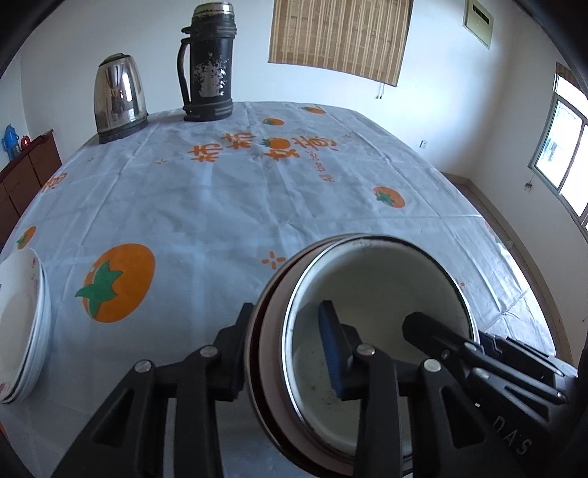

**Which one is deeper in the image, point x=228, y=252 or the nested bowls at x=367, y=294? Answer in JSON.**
{"result": "point x=228, y=252"}

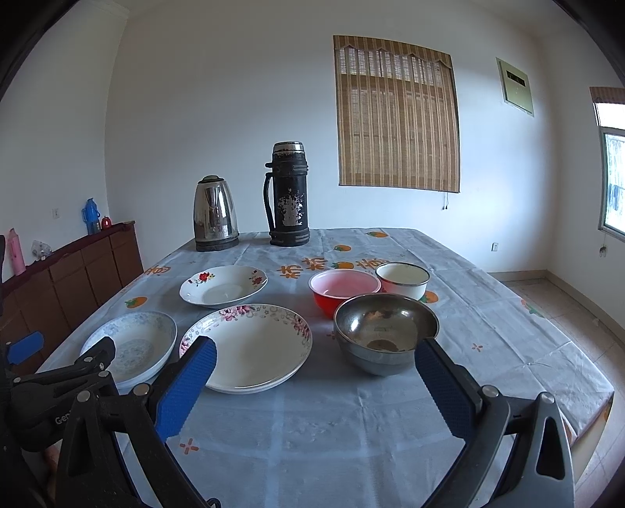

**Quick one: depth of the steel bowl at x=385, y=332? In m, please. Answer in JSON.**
{"result_m": 0.301}

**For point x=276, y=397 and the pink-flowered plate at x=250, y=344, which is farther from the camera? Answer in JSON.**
{"result": "pink-flowered plate at x=250, y=344"}

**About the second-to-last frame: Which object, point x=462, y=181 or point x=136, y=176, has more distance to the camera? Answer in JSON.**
{"result": "point x=462, y=181"}

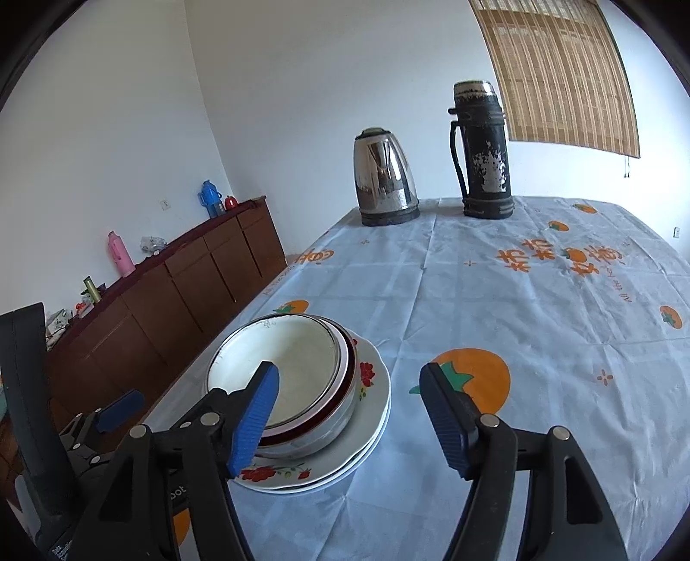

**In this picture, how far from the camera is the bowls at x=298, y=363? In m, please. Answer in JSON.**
{"result_m": 0.208}

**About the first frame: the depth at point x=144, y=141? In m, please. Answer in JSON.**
{"result_m": 0.382}

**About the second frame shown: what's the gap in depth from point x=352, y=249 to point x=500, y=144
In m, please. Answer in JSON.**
{"result_m": 0.996}

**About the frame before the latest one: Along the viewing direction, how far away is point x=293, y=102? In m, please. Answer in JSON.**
{"result_m": 1.673}

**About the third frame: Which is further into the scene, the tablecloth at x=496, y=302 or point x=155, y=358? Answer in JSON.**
{"result": "point x=155, y=358"}

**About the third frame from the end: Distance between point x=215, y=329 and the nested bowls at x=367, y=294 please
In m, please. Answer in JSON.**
{"result_m": 0.111}

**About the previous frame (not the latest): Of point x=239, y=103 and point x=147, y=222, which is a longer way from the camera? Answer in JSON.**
{"result": "point x=147, y=222"}

